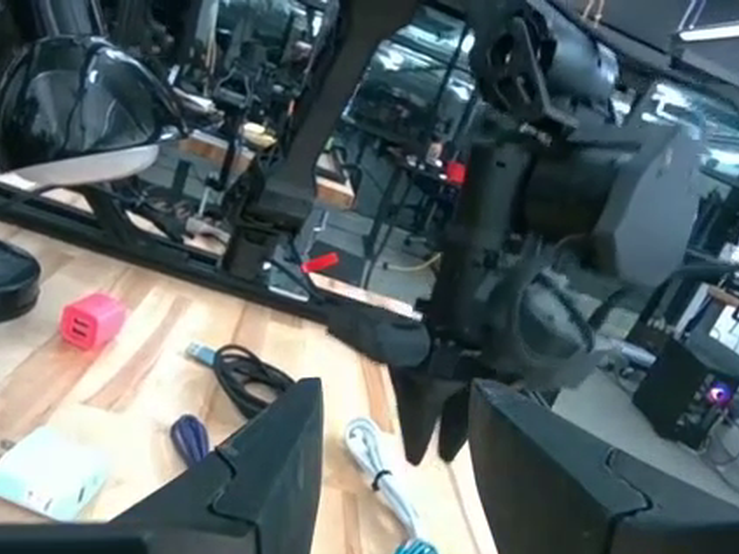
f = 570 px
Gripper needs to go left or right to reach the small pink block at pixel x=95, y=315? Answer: Should be left.
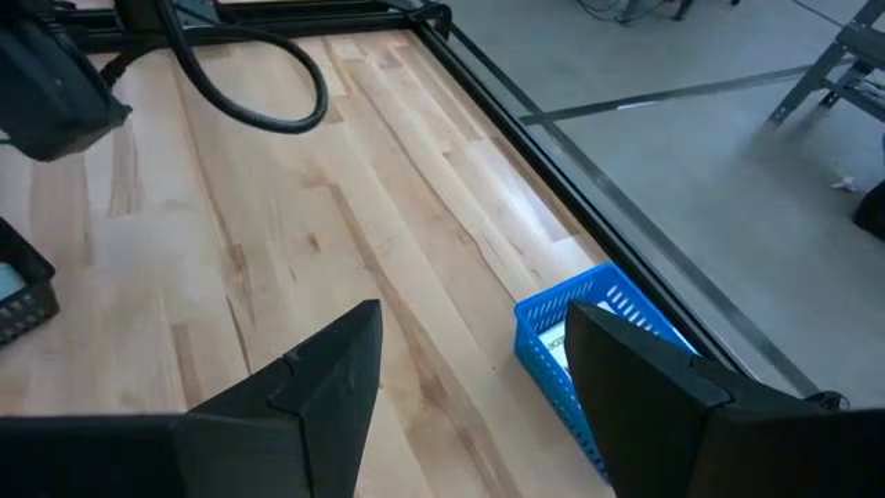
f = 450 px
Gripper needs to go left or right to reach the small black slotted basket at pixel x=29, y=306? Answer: Should be left.
